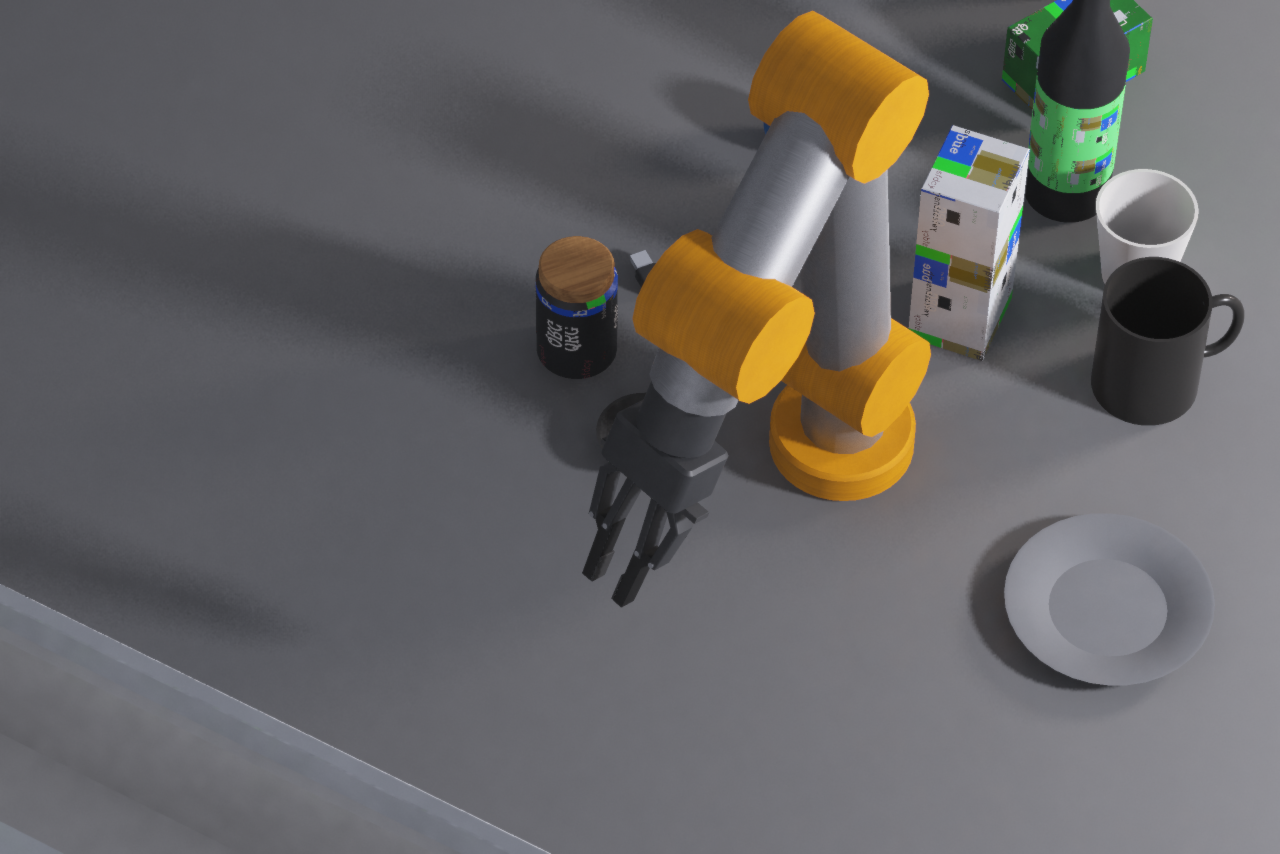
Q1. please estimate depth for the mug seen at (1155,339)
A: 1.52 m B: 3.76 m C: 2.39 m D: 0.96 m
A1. B: 3.76 m

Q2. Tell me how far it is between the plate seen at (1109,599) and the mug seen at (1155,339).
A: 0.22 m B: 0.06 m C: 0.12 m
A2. A: 0.22 m

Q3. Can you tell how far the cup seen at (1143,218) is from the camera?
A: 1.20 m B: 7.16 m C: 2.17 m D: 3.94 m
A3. D: 3.94 m

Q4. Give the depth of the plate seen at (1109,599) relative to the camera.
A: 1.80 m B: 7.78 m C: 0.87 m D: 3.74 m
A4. D: 3.74 m

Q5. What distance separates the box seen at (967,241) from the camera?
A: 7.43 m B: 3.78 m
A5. B: 3.78 m

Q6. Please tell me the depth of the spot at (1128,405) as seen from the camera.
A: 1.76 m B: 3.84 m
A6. B: 3.84 m

